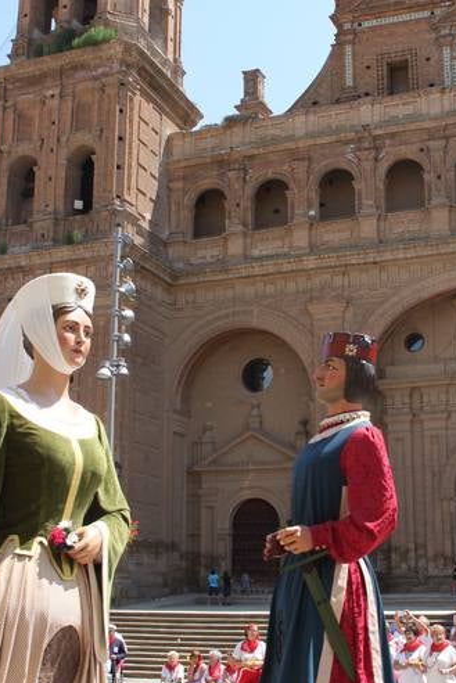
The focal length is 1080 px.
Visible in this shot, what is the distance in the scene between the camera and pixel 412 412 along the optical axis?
26792mm

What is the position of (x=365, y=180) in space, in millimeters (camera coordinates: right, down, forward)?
(3525, -4131, 27585)

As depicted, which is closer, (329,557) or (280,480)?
(329,557)

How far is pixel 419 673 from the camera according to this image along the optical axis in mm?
12804

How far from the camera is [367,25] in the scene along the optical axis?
30.1 m

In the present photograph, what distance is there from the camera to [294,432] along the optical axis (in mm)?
27857

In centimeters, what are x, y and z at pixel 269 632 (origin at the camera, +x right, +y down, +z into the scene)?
(21, 146, 547)

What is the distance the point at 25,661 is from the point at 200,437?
974 inches

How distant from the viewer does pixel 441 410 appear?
26.6m

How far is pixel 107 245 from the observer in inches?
1042

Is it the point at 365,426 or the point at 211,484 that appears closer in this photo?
the point at 365,426

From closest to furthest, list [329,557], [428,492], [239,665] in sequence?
[329,557] < [239,665] < [428,492]

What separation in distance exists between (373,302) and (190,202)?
6.29m

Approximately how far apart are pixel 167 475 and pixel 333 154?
942 cm

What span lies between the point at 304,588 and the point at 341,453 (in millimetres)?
670

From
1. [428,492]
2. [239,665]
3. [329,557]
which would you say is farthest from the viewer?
[428,492]

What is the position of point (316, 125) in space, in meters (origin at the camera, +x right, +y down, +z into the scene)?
(2.38, -5.81, 28.85)

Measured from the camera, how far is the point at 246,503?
28315 millimetres

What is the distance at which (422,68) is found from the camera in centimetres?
2914

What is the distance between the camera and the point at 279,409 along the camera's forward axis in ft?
92.5

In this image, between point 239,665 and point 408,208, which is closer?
point 239,665

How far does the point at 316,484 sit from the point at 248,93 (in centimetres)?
2768

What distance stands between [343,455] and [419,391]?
22.0 m
